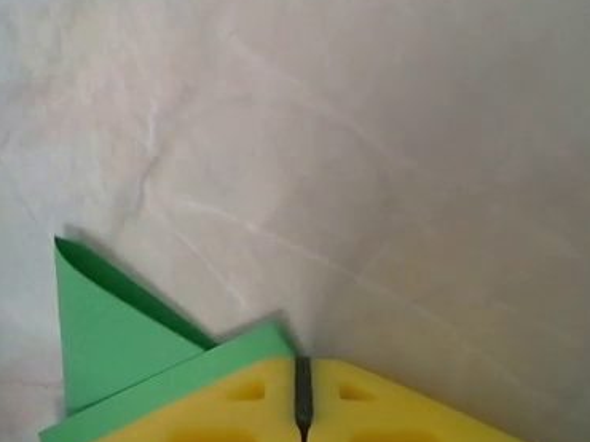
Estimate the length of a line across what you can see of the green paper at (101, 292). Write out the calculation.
Physical span ≈ 3.2 cm
Edge pixels: (77, 242), (143, 381)
Span in pixels = √((143 - 77)² + (381 - 242)²) = 154 px
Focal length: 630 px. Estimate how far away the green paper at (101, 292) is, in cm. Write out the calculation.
Distance = focal length × physical span / span in pixels = 630 × 3.2 / 154 = 13.1 cm
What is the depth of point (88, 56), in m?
0.112
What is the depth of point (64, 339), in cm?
13.7
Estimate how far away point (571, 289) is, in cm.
6.6
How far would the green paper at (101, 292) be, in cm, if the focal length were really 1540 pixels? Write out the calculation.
Distance = focal length × physical span / span in pixels = 1540 × 3.2 / 154 = 32.0 cm
